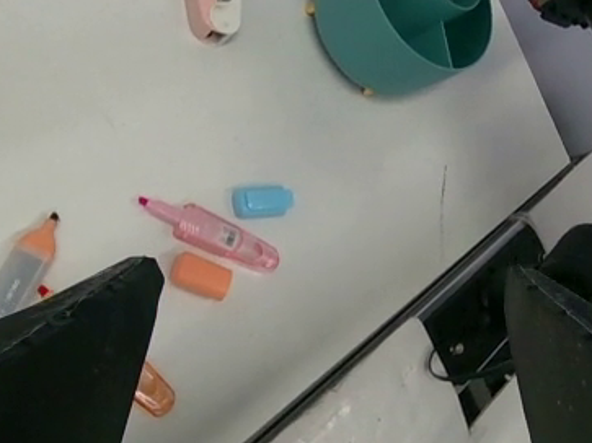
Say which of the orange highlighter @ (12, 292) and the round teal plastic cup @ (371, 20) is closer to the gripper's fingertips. The orange highlighter.
